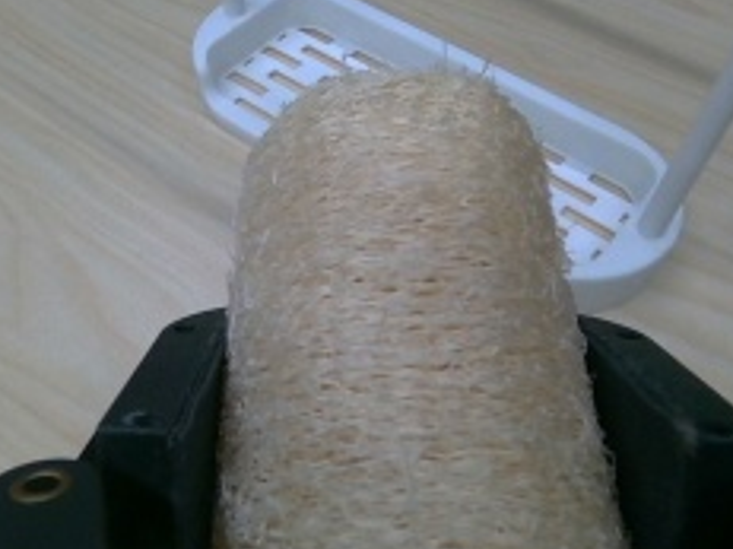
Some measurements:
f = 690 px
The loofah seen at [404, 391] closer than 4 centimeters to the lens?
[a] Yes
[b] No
b
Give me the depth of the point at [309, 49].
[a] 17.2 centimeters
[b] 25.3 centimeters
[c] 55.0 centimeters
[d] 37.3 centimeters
b
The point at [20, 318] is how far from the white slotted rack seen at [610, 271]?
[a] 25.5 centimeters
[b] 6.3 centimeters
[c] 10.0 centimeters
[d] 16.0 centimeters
d
